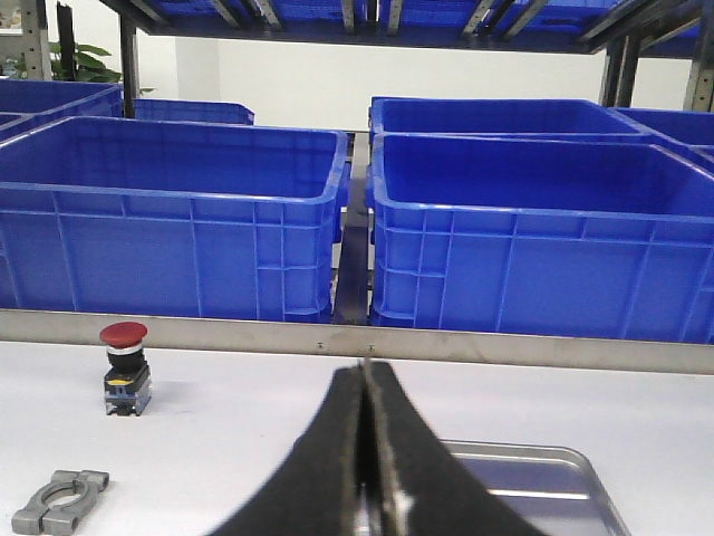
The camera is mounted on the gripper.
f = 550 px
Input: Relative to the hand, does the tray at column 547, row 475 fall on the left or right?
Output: right
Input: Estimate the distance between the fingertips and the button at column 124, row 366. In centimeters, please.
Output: 41 centimetres
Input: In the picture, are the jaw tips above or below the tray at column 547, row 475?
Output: above
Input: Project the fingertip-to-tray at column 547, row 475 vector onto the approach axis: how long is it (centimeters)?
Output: 25 centimetres
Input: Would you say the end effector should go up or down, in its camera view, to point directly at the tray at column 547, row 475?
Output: down
